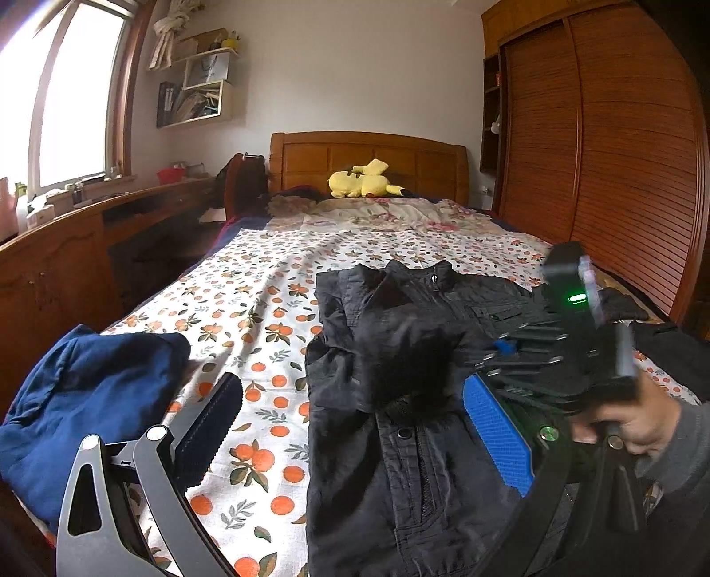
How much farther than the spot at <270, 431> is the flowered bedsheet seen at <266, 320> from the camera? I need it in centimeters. 20.3 centimetres.
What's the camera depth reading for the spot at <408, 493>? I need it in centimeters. 18.6 centimetres.
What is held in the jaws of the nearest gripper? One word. Nothing
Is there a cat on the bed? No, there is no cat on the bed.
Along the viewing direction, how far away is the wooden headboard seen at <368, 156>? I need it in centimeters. 175.3 centimetres.
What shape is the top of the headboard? The top of the headboard is gently curved, like a low arch.
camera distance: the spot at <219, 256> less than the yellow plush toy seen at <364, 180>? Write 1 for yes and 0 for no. 1
